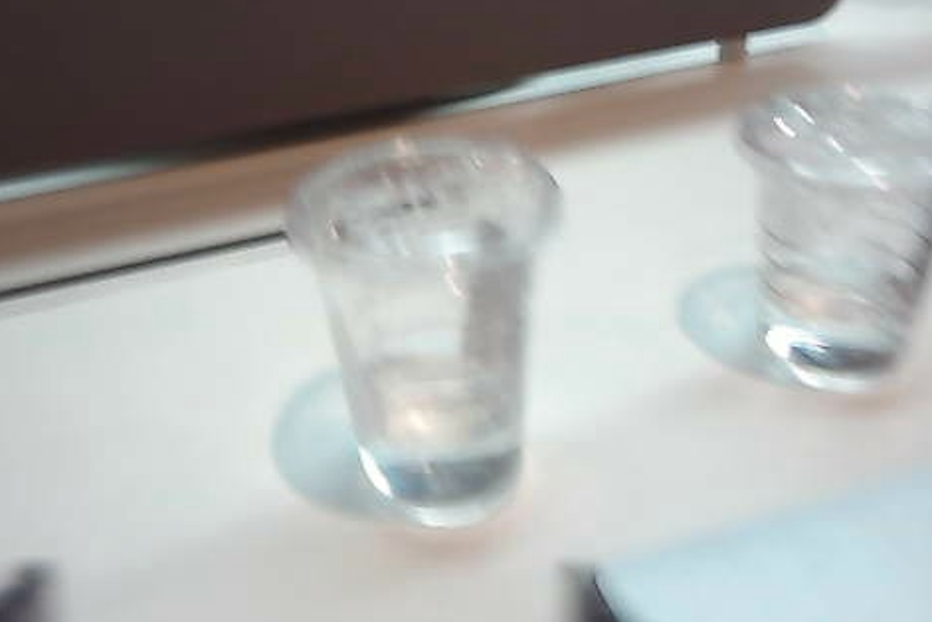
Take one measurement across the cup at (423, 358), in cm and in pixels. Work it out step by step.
Real size ≈ 14.1 cm
Endpoints: (423, 139), (423, 506)
Apparent size = 506 - 139 = 367 px
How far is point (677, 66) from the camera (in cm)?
76.3
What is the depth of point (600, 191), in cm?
57.6
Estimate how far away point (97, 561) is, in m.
0.344
